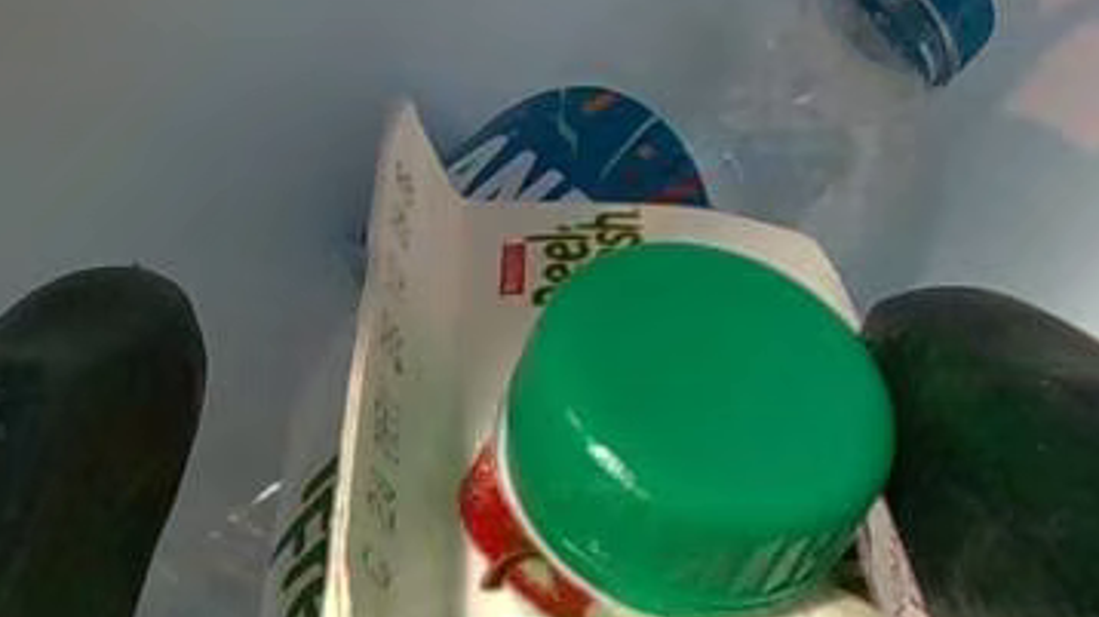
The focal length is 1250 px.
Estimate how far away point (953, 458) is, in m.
0.083
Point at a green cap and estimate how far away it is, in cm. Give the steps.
Position in the image: (701, 425)
Opposite edges: (528, 338), (854, 530)
Size in the image = sqrt((854 - 528)^2 + (530 - 338)^2) = 378 px
True size: about 2.5 cm
Depth = focal length * true size / size in the image = 1250 * 2.5 / 378 = 8.3 cm
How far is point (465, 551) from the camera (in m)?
0.094
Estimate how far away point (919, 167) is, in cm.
21.7
